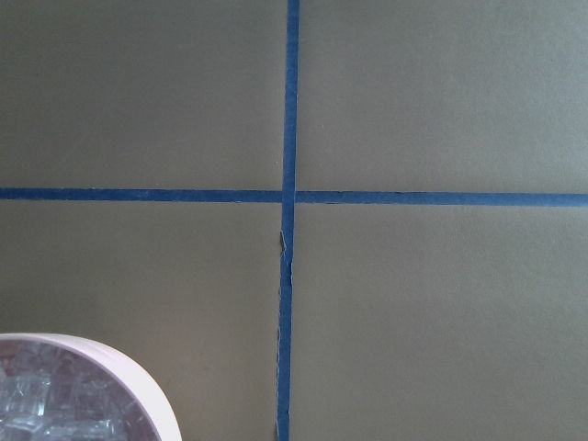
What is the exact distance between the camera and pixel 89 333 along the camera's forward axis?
350 millimetres

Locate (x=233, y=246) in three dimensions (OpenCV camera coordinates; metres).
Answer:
(-0.050, 0.023, 0.348)

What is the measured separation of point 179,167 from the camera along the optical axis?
0.354m

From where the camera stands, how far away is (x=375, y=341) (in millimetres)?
338

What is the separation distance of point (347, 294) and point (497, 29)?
248mm

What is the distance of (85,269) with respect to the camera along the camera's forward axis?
0.353 meters

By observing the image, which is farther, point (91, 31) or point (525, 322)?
point (91, 31)

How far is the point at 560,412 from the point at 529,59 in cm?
28.1

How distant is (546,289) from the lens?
0.334 meters

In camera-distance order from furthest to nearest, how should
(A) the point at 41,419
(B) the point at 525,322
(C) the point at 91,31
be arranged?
(C) the point at 91,31 > (B) the point at 525,322 > (A) the point at 41,419

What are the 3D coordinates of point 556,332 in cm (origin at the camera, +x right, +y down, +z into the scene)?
(20.5, 8.9, 33.2)

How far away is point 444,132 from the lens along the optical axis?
1.128ft

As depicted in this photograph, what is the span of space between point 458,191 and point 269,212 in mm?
153

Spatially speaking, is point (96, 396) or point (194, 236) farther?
point (194, 236)

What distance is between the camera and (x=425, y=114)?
345 millimetres

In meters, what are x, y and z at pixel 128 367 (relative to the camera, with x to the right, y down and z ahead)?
(-0.107, 0.095, 0.272)

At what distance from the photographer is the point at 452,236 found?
1.114 feet

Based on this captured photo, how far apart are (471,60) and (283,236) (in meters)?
0.210

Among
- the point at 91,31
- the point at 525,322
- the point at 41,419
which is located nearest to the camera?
the point at 41,419

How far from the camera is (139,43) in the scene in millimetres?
361

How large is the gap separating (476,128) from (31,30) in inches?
15.22

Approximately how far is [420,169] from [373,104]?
0.066m
